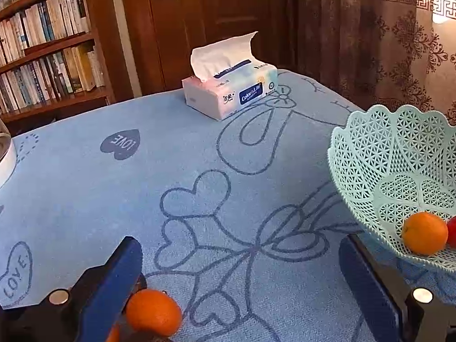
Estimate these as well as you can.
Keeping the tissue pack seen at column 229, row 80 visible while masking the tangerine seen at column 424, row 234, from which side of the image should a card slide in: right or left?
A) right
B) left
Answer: A
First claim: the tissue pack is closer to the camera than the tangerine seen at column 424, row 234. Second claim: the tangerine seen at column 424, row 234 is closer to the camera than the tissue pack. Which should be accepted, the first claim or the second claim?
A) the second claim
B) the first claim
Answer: A
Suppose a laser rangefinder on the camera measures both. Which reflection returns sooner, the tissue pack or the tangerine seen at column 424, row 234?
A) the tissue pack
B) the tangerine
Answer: B
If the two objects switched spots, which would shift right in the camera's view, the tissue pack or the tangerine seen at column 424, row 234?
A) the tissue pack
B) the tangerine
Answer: A
